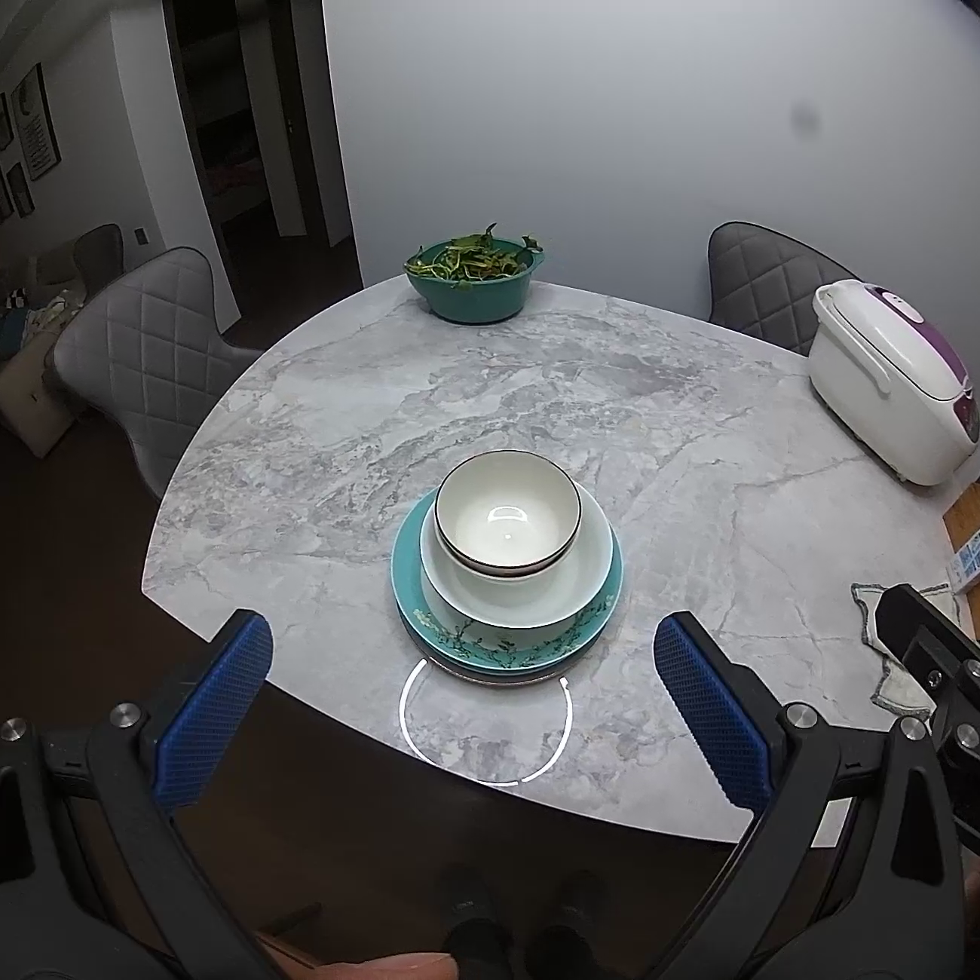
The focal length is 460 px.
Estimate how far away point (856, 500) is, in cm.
44.5
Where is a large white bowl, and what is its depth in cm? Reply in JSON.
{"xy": [561, 590], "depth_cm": 33.2}
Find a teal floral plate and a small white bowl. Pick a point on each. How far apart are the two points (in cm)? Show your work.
Teal floral plate: pixel (482, 647), depth ≈ 34.8 cm
Small white bowl: pixel (507, 508), depth ≈ 35.8 cm
Difference in the image plane ≈ 11.1 cm
Depth difference = 35.8 - 34.8 = 1.0 cm
Distance = sqrt(difference in the image plane^2 + depth difference^2) = sqrt(11.1^2 + 1.0^2) = 11.1 cm
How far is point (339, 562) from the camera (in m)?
0.438
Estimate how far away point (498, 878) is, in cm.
75.7
